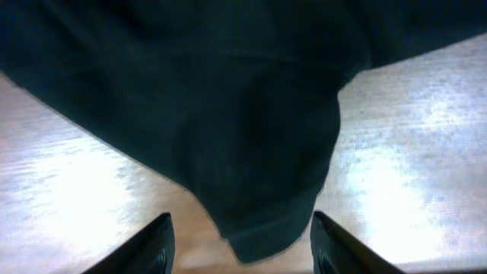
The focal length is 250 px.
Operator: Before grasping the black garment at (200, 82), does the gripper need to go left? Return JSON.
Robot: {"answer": true}
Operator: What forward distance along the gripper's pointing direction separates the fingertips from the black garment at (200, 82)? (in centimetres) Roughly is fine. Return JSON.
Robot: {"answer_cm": 7}
